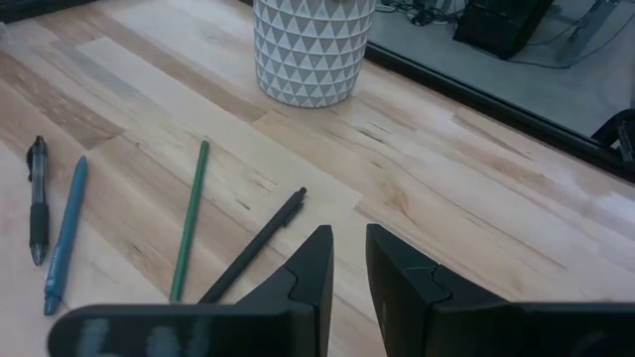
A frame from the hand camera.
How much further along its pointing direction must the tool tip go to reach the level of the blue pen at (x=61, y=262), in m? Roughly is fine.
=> 0.10 metres
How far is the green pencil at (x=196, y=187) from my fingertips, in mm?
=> 220 millimetres
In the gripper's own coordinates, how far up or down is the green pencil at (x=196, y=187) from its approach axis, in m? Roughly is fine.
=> Down: 0.05 metres
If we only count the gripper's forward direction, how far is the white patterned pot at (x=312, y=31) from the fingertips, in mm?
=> 251 millimetres
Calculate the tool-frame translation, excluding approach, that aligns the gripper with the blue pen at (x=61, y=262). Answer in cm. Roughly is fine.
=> Left: 20 centimetres, then down: 8 centimetres
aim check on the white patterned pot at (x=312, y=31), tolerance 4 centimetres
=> No
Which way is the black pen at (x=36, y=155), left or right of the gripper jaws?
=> Left
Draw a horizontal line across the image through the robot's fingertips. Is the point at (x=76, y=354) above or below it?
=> Below
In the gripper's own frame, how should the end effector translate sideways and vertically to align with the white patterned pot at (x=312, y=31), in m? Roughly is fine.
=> Left: 0.02 metres, then up: 0.08 metres
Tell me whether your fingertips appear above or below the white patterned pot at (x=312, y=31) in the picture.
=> Below
